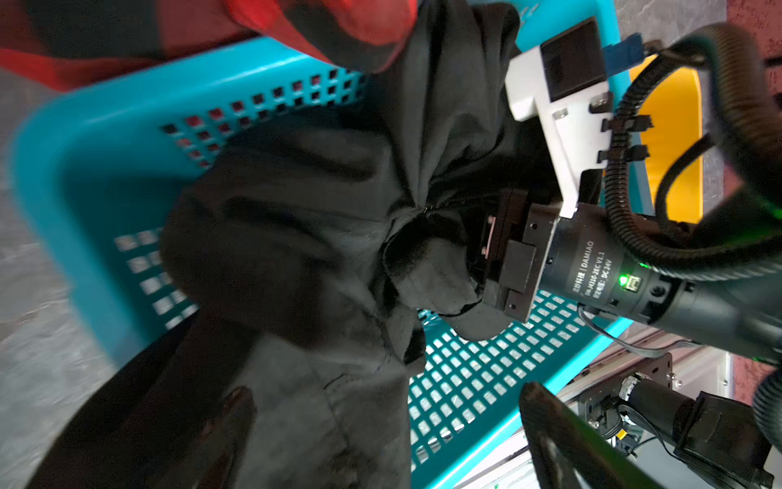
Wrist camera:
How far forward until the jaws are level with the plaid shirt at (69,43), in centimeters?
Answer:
6.2 centimeters
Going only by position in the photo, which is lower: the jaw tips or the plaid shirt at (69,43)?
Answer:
the jaw tips
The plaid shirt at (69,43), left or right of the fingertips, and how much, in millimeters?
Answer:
left 121 millimeters
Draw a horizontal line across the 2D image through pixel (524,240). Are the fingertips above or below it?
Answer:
below
